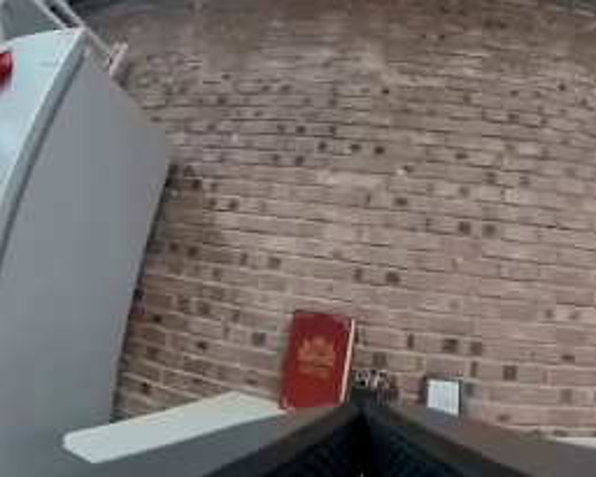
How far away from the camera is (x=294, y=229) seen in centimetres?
112.0

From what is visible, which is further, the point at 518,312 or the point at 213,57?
the point at 213,57

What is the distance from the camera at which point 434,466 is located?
0.223 feet

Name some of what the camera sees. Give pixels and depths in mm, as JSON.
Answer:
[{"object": "red book", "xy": [320, 359], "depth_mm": 892}]

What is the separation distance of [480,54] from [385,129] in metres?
0.524

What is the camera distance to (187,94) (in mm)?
1411

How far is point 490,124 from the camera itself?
105.2cm

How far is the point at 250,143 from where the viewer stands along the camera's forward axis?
4.128 feet

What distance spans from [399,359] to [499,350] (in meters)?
0.292

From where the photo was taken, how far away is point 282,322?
1.047 m

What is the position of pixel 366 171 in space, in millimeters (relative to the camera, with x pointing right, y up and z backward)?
(221, 222, -1115)

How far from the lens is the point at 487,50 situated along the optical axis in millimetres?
1140

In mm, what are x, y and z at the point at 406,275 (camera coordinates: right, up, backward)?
(315, -111, -990)

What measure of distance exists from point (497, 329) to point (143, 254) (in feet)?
3.710

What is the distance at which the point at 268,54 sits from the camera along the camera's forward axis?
1.369m

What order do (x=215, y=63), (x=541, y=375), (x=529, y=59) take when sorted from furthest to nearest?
1. (x=215, y=63)
2. (x=529, y=59)
3. (x=541, y=375)

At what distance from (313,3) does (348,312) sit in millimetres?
1349

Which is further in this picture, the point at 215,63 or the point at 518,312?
the point at 215,63
